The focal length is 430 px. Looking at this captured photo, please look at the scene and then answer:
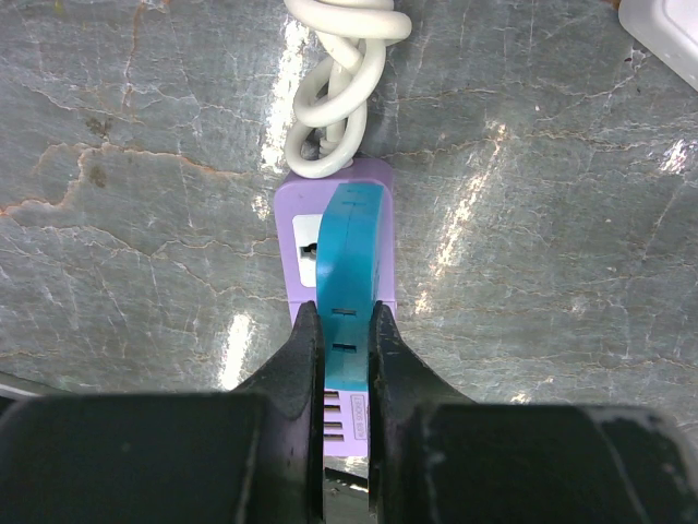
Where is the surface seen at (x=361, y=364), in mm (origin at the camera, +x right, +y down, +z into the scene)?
(2, 31, 131)

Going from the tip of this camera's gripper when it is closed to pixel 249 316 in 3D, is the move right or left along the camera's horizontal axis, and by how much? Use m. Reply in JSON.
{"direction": "left", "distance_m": 0.057}

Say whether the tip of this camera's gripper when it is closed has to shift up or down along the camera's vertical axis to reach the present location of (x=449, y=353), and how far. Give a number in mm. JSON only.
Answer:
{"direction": "down", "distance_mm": 31}

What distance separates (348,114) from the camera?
15.1 centimetres

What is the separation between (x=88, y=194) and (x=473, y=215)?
18.9 cm

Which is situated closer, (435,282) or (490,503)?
(490,503)

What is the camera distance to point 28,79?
0.19 meters

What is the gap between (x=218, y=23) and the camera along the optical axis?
172 millimetres

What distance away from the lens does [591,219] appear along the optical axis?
7.68 inches

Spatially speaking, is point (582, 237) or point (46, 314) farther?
point (46, 314)

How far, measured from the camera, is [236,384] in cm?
26.3

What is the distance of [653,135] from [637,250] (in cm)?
5.3

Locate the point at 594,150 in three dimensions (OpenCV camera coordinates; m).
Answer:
(0.102, -0.048, 0.181)

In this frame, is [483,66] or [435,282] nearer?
[483,66]

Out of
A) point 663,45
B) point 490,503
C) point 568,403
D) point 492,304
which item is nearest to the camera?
point 490,503

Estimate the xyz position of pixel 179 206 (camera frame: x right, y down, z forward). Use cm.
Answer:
(-8.7, -2.8, 21.1)

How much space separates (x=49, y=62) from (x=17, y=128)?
0.125 ft

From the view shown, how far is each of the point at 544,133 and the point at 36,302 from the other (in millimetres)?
286

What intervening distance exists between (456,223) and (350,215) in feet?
0.29

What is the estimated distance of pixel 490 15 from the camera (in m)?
0.16

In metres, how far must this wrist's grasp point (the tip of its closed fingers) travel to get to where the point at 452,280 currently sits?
0.08

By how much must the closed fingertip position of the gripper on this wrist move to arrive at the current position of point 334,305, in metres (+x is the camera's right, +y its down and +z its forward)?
(-0.004, -0.006, -0.023)

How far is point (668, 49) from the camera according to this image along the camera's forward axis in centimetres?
14.7

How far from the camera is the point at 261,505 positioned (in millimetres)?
50

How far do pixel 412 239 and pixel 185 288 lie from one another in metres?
0.13

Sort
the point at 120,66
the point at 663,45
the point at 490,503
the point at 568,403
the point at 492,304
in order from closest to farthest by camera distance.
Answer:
the point at 490,503
the point at 663,45
the point at 120,66
the point at 492,304
the point at 568,403

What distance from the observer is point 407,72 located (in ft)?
0.57
